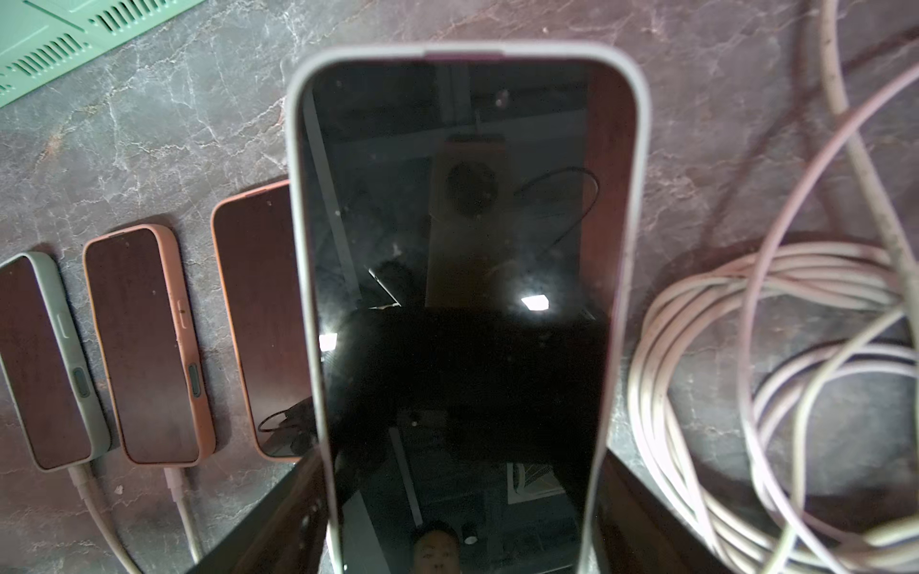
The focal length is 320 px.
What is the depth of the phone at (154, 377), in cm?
20.2
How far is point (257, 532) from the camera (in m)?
0.064
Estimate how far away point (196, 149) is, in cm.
20.8
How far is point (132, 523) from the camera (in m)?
0.244
